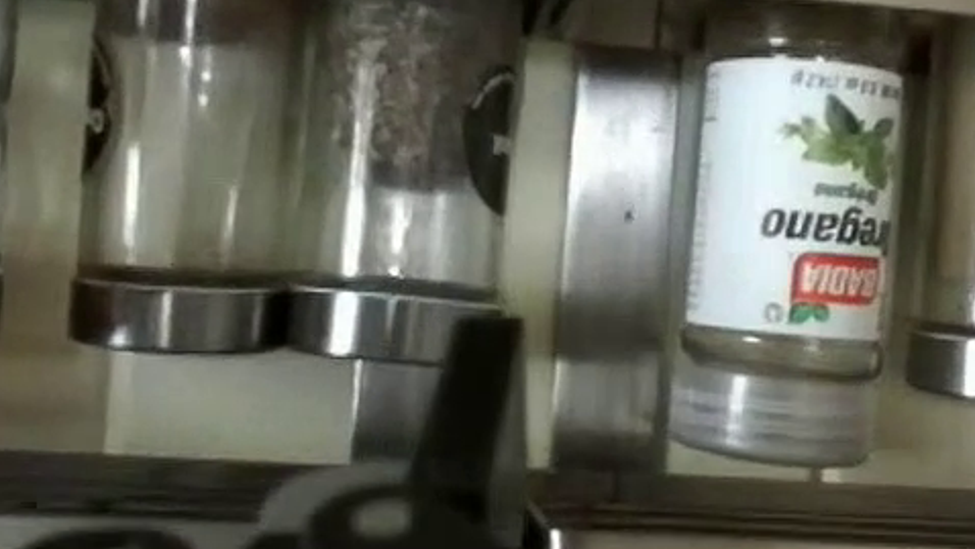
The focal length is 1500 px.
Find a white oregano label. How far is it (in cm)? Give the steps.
Position in the image: (800, 145)
Endpoints: (784, 332), (808, 60)
Size in pixels = sqrt((808 - 784)^2 + (332 - 60)^2) = 273 px
True size ≈ 5.7 cm
Depth = focal length * true size / size in pixels = 1500 * 5.7 / 273 = 31.3 cm
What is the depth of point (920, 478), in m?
0.360
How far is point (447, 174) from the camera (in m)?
0.302
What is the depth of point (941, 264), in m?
0.328
